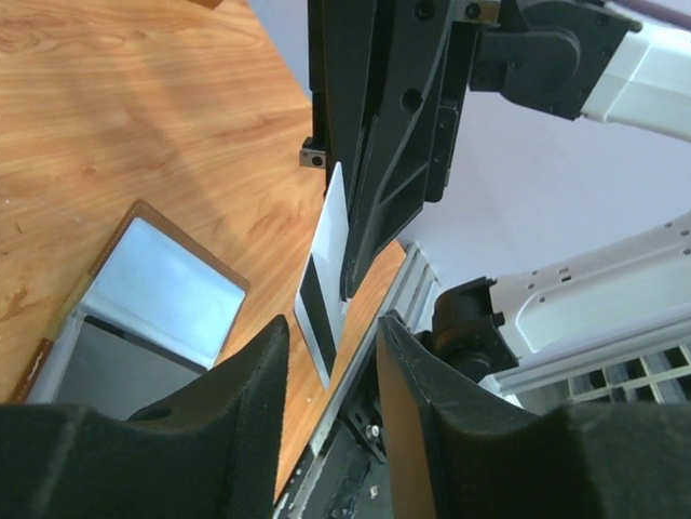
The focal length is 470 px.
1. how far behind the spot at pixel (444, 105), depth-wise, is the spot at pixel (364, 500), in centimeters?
18.1
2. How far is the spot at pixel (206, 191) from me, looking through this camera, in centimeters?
40.7
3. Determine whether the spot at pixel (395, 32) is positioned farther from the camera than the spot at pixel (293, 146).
nope
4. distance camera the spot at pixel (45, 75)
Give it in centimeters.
32.0
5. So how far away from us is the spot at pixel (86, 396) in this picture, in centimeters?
23.3
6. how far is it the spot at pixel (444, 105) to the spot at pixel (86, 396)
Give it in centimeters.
22.7
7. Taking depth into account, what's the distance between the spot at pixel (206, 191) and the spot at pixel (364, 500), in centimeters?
29.9
